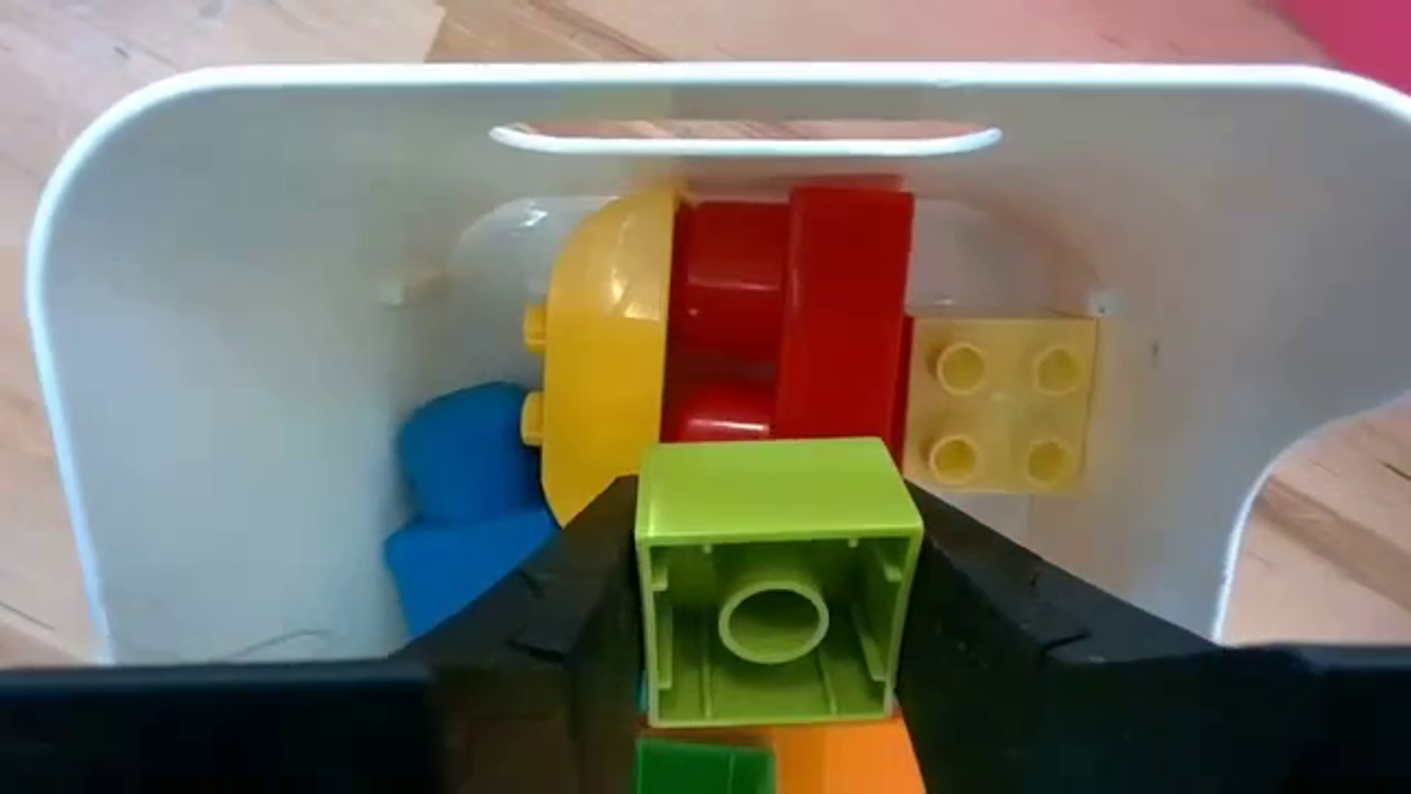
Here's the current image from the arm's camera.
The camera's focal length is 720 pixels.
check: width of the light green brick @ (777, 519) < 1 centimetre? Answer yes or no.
No.
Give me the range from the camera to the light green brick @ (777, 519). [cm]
8.2 centimetres.
